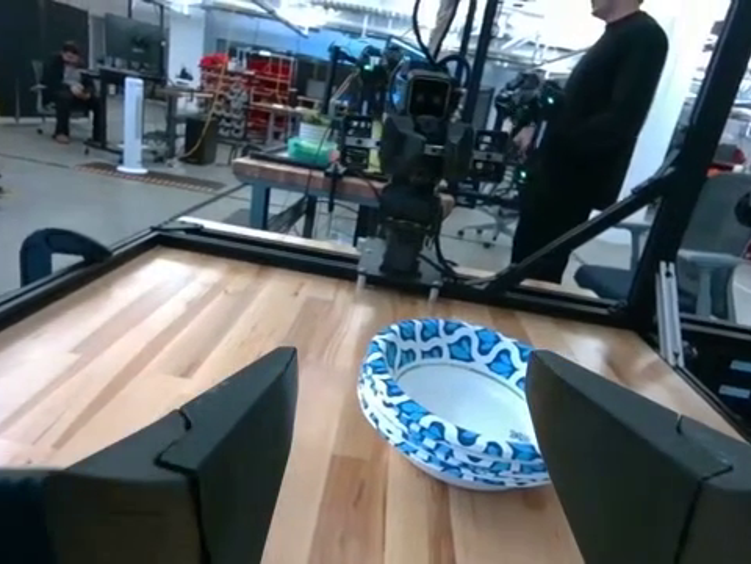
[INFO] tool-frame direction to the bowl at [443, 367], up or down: down
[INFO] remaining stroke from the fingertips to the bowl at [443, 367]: 31.2 cm
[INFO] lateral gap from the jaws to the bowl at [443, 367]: 5.0 cm right
